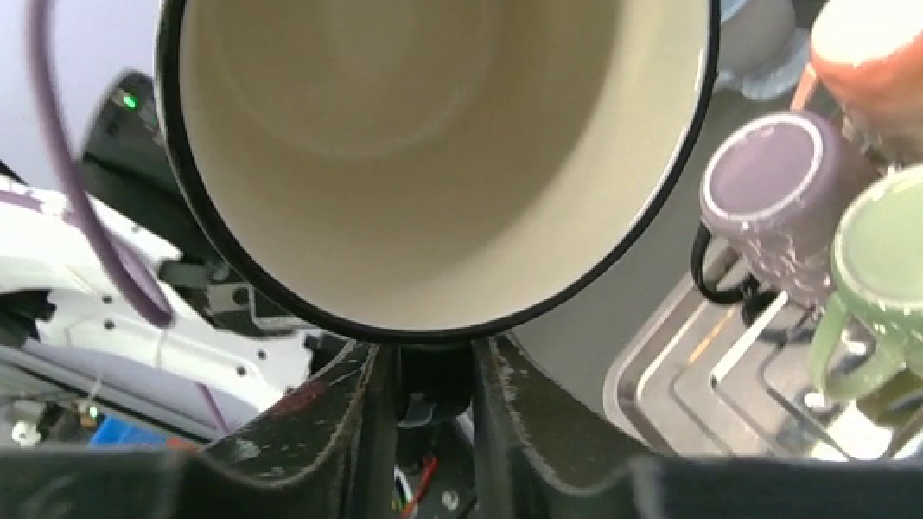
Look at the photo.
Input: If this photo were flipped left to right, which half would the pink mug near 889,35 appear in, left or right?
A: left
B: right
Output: A
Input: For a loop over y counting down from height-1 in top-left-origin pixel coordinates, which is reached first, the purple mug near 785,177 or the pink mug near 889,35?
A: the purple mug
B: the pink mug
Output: A
